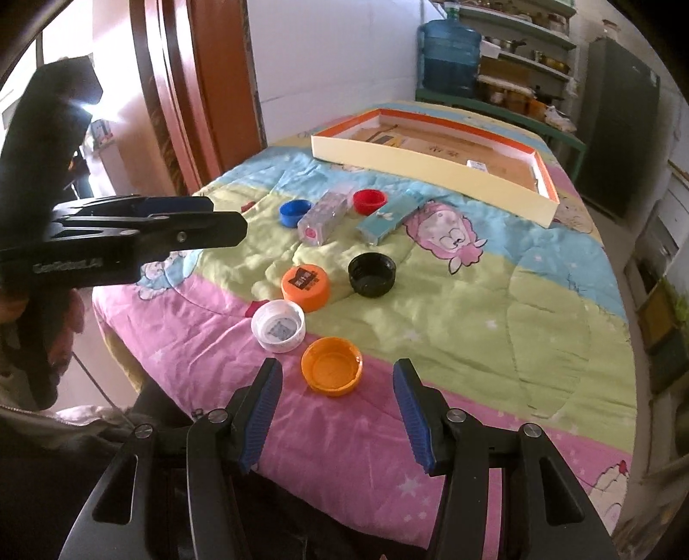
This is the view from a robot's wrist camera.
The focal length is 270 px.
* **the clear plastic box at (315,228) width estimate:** 1.0 inches
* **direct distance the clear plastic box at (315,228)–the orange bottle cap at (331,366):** 4.2 inches
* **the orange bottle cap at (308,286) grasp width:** 1.3 inches
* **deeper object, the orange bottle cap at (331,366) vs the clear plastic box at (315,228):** The clear plastic box
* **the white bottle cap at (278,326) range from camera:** 5.9 inches
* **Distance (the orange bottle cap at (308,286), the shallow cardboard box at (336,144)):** 8.4 inches
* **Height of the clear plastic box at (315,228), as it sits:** 0.7 inches
